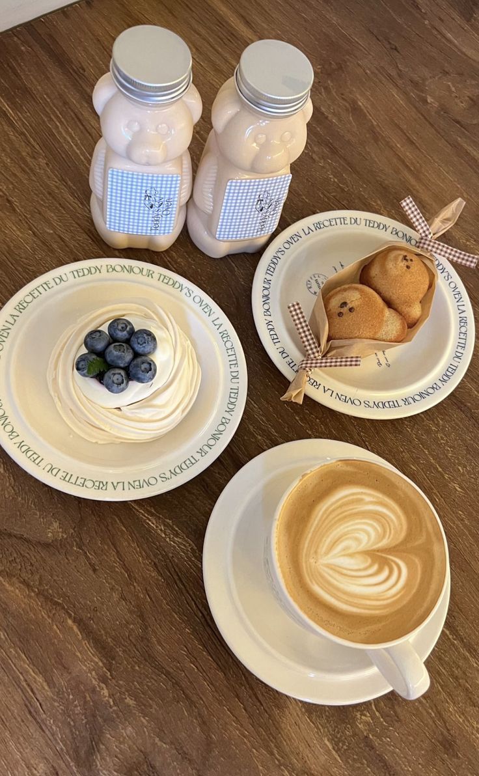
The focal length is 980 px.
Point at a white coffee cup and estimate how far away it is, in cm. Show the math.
Position in the image: (381, 654)
Edges: (278, 505), (425, 691)
Size in the image = √((425 − 278)² + (691 − 505)²) = 237 px
Actual size ≈ 12.8 cm
Depth = focal length × actual size ÷ size in the image = 980 × 12.8 ÷ 237 = 52.9 cm
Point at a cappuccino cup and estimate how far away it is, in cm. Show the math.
Position in the image: (359, 562)
Edges: (317, 467), (418, 695)
Size in the image = √((418 − 317)² + (695 − 467)²) = 249 px
Actual size ≈ 14.0 cm
Depth = focal length × actual size ÷ size in the image = 980 × 14.0 ÷ 249 = 55.1 cm
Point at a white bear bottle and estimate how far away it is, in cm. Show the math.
Position in the image: (144, 140)
Edges: (135, 247), (152, 25)
Size in the image = √((152 − 135)² + (247 − 25)²) = 223 px
Actual size ≈ 12.8 cm
Depth = focal length × actual size ÷ size in the image = 980 × 12.8 ÷ 223 = 56.3 cm
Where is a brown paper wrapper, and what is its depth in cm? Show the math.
Position in the image: (354, 278)
Edges: (282, 399), (463, 200)
Size in the image = √((463 − 282)² + (399 − 200)²) = 269 px
Actual size ≈ 17.4 cm
Depth = focal length × actual size ÷ size in the image = 980 × 17.4 ÷ 269 = 63.4 cm
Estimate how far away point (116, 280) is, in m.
0.611
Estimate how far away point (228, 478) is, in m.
0.615
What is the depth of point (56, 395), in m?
0.580
